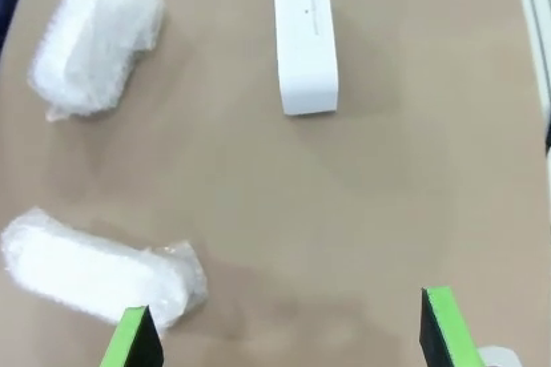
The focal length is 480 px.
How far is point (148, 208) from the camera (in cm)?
43.5
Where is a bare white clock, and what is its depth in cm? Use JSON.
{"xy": [305, 33], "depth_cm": 38.4}
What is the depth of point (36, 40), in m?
0.505
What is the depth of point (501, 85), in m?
0.429
